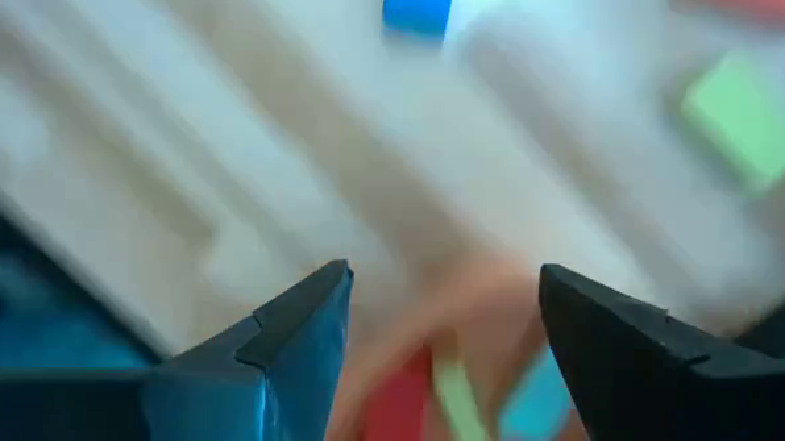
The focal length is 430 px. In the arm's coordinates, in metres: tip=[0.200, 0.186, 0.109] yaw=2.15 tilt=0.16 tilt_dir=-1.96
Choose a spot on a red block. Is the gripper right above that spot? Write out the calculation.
Red block: at (394, 416)
Where the gripper would land: (448, 192)
Error right in the picture ≈ -0.026 m
Error up in the picture ≈ -0.117 m
Picture right, in the arm's axes = (cos(yaw), sin(yaw)) = (cos(2.15), sin(2.15)) = (-0.547, 0.837)
Picture up, in the arm's axes = (-sin(yaw), cos(yaw)) = (-0.837, -0.547)
Move = error right × picture right + error up × picture up = -0.026 × (-0.547, 0.837) + (-0.117) × (-0.837, -0.547) = (0.112, 0.042) m
Target = tip + move = (0.200, 0.186) + (0.112, 0.042) = (0.312, 0.228) m
Distance to move = √(0.112² + 0.042²) = 0.120 m
Lined up (within 0.02 m)? 0.120 ≥ 0.02, so no
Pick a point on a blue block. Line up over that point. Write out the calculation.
Blue block: at (418, 13)
Where the gripper would land: (448, 192)
Error right in the picture ≈ -0.016 m
Error up in the picture ≈ 0.083 m
Picture right, in the arm's axes = (cos(yaw), sin(yaw)) = (cos(2.15), sin(2.15)) = (-0.547, 0.837)
Picture up, in the arm's axes = (-sin(yaw), cos(yaw)) = (-0.837, -0.547)
Move = error right × picture right + error up × picture up = -0.016 × (-0.547, 0.837) + 0.083 × (-0.837, -0.547) = (-0.061, -0.059) m
Target = tip + move = (0.200, 0.186) + (-0.061, -0.059) = (0.139, 0.127) m
Distance to move = √((-0.061)² + (-0.059)²) = 0.085 m
Lined up before the move (within 0.02 m)? 0.085 ≥ 0.02, so no
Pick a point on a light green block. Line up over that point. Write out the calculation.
Light green block: at (736, 112)
Where the gripper would land: (448, 192)
Error right in the picture ≈ 0.134 m
Error up in the picture ≈ 0.040 m
Picture right, in the arm's axes = (cos(yaw), sin(yaw)) = (cos(2.15), sin(2.15)) = (-0.547, 0.837)
Picture up, in the arm's axes = (-sin(yaw), cos(yaw)) = (-0.837, -0.547)
Move = error right × picture right + error up × picture up = 0.134 × (-0.547, 0.837) + 0.040 × (-0.837, -0.547) = (-0.107, 0.090) m
Target = tip + move = (0.200, 0.186) + (-0.107, 0.090) = (0.093, 0.276) m
Distance to move = √((-0.107)² + 0.090²) = 0.140 m
Lined up before the move (within 0.02 m)? 0.140 ≥ 0.02, so no
